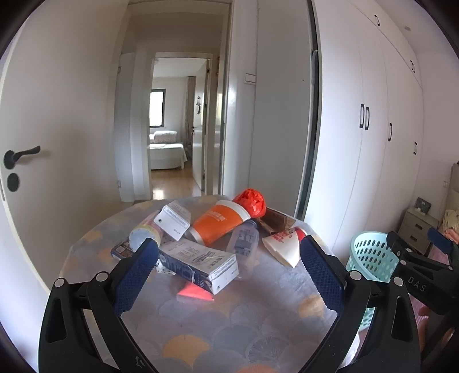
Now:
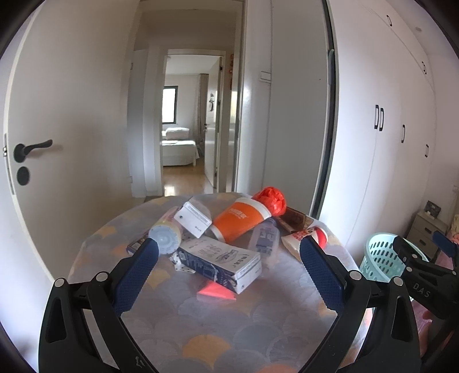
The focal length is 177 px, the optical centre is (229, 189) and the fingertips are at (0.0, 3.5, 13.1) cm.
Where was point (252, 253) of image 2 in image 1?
[228, 255]
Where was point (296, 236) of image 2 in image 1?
[276, 237]
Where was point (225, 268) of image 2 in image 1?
[201, 269]
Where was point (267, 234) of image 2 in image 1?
[246, 236]
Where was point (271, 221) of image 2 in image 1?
[252, 223]
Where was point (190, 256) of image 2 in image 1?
[170, 258]
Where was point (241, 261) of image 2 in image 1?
[216, 263]
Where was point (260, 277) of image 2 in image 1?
[238, 278]
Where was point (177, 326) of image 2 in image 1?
[158, 326]
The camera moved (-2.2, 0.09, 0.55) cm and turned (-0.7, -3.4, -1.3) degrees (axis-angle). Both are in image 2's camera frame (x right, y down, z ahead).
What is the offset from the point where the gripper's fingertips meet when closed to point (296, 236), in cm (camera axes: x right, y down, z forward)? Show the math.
Same point in image 1: (276, 237)
Lens distortion: too large to triangulate
Depth ≈ 33.4 cm
Right of the camera ≈ 13.8 cm
Down from the camera ≈ 9.6 cm
Offset = (right, down, depth) − fingertips = (13.8, 9.6, 33.4) − (0.0, 3.5, 13.1) = (13.8, 6.1, 20.3) cm
Between the fingers? no
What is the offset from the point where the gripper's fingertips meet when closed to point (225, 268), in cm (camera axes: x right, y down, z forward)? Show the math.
Same point in image 1: (201, 269)
Lens distortion: too large to triangulate
Depth ≈ 20.7 cm
Right of the camera ≈ -0.4 cm
Down from the camera ≈ 9.9 cm
Offset = (right, down, depth) − fingertips = (-0.4, 9.9, 20.7) − (0.0, 3.5, 13.1) = (-0.4, 6.4, 7.6) cm
Between the fingers? no
